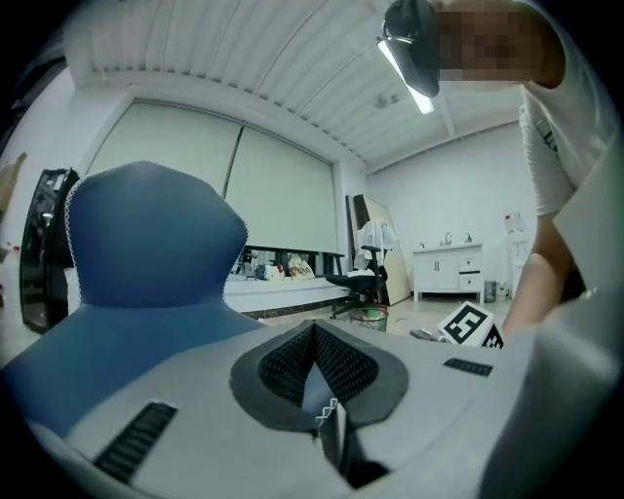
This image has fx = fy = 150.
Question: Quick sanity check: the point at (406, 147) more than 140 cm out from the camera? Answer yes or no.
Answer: Yes

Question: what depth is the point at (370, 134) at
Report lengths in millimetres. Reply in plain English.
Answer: The camera is separated from the point at (370, 134) by 2239 mm.

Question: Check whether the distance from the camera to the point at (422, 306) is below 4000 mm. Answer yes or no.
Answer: Yes

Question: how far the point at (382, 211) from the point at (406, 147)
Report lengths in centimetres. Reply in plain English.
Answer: distance from the point at (382, 211) to the point at (406, 147) is roughly 148.8 cm

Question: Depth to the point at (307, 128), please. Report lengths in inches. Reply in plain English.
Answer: The point at (307, 128) has a depth from the camera of 81.8 in.

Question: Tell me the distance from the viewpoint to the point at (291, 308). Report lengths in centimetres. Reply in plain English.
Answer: Seen from the camera, the point at (291, 308) lies at a depth of 167.0 cm.

